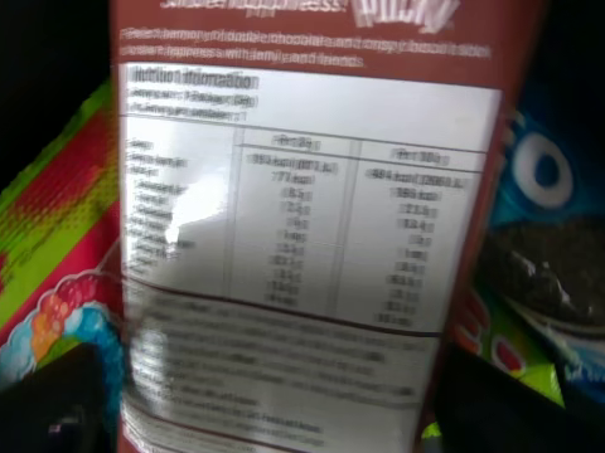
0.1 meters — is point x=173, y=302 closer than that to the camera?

yes

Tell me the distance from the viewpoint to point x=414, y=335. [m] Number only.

0.076

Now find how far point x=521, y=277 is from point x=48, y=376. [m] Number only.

0.112

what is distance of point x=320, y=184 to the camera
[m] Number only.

0.071

